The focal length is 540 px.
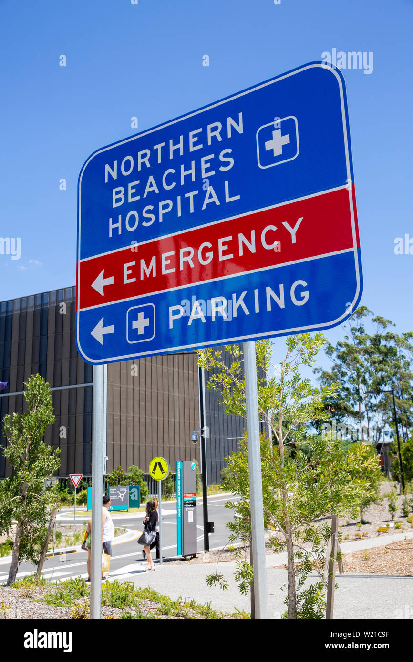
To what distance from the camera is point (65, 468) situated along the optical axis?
161 feet

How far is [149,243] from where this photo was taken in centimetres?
365

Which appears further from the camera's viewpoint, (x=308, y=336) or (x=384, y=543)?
(x=384, y=543)

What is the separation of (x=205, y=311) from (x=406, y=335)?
5709 cm

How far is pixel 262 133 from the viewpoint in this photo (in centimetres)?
325

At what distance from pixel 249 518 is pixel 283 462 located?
2.01ft

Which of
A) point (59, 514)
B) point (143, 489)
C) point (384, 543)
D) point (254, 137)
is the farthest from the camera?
point (143, 489)

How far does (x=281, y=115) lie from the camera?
3.18 metres

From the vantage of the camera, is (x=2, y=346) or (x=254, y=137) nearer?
(x=254, y=137)

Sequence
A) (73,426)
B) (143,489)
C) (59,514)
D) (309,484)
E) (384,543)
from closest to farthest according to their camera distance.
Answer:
(309,484)
(384,543)
(59,514)
(143,489)
(73,426)

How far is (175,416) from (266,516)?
5378 centimetres

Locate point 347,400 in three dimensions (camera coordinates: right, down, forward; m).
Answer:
(14.30, 7.02, 54.72)

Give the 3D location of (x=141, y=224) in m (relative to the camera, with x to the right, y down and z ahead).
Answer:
(-0.45, -0.74, 3.74)

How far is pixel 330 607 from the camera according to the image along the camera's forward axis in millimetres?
5602

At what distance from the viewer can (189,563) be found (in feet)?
47.0

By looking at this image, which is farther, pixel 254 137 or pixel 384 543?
pixel 384 543

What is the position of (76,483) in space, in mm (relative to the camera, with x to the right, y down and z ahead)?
(-6234, 7332, 25953)

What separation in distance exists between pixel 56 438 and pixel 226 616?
1805 inches

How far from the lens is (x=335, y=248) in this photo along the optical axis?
9.16 ft

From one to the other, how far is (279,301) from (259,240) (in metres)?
0.39

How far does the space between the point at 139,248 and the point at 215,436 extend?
64.6m

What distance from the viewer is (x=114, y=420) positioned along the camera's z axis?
49.6 metres

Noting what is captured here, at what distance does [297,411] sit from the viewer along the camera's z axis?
551cm
